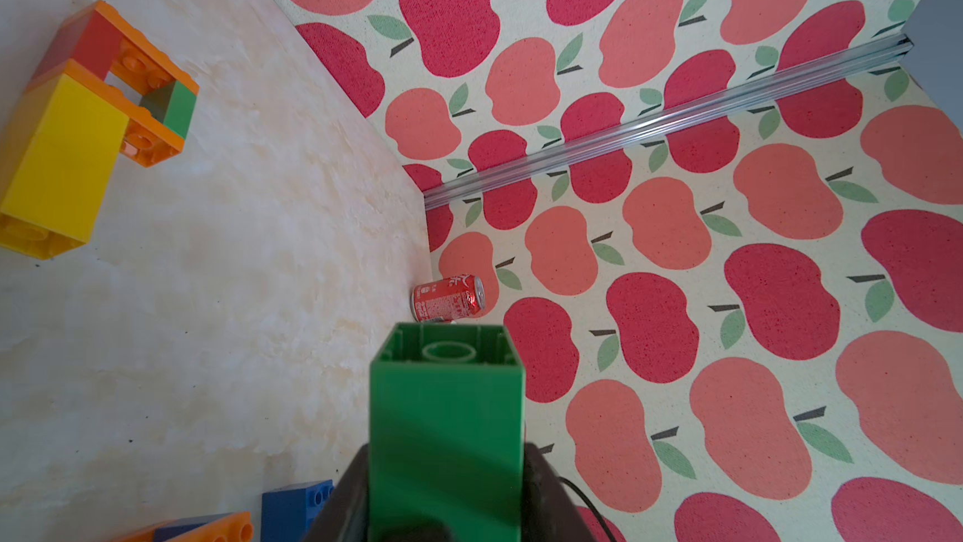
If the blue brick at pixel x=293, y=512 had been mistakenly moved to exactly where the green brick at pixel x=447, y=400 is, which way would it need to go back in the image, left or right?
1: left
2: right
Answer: 1
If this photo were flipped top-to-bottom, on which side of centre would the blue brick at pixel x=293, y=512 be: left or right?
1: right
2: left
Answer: 2
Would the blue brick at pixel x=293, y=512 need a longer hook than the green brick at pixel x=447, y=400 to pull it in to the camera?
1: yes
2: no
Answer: 1
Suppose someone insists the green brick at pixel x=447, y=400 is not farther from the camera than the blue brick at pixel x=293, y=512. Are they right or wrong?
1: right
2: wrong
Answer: 1
